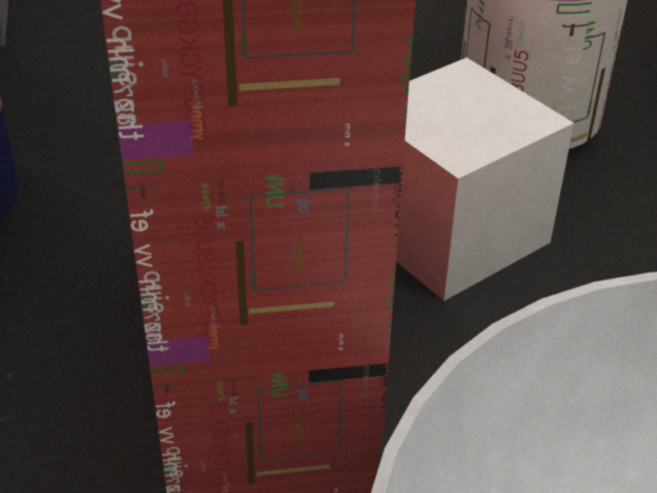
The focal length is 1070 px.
- What is the depth value of the block located at (476, 177)? Measure in m. Leave out the unit.
= 0.374
- depth from camera for the point at (204, 61)
Measure in m. Leave out the unit.
= 0.199
- Work out how far the point at (222, 40) is from the camera's viewpoint. Measure in m. Leave out the unit.
= 0.196
- How far does the point at (226, 458) lie from the point of view of this shot? Measure in m. Leave out the unit.
= 0.274
- From where the camera sits, does the point at (113, 175) lie nearer than the point at (205, 389)? Yes or no?
= no
- How far is it from the point at (204, 61) over to the point at (226, 458)? Measure in m. Leave out the unit.
= 0.116
